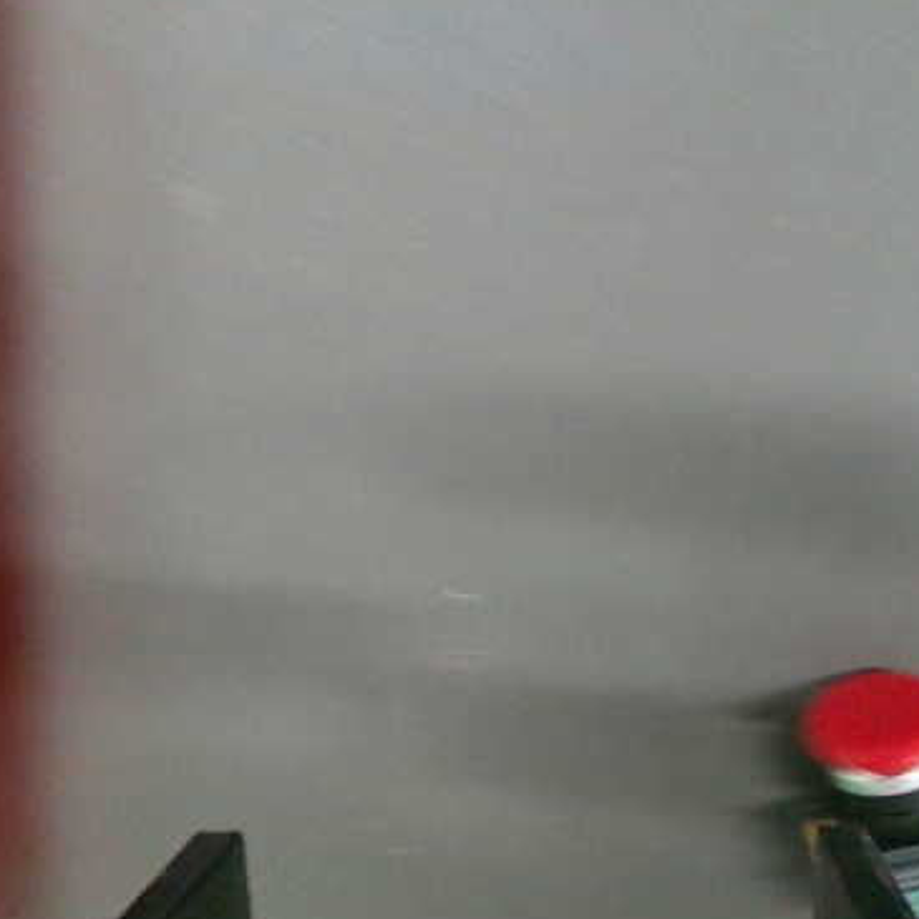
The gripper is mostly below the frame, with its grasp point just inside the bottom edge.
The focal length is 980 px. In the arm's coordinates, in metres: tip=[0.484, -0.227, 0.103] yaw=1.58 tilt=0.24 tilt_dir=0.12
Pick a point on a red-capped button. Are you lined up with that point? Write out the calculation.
Red-capped button: pixel (882, 721)
Spot straight below the gripper: (547, 624)
Gap right in the image ≈ 0.090 m
Gap up in the image ≈ -0.025 m
Image right, in the arm's axes = (cos(yaw), sin(yaw)) = (cos(1.58), sin(1.58)) = (-0.009, 1.000)
Image up, in the arm's axes = (-sin(yaw), cos(yaw)) = (-1.000, -0.009)
Move = gap right * image right + gap up * image up = 0.090 * (-0.009, 1.000) + (-0.025) * (-1.000, -0.009) = (0.024, 0.090) m
New position = tip + move = (0.484, -0.227) + (0.024, 0.090) = (0.508, -0.137) m
Length of the move = sqrt(0.024^2 + 0.090^2) = 0.093 m
Lined up (within 0.02 m)? 0.093 >= 0.02, so no
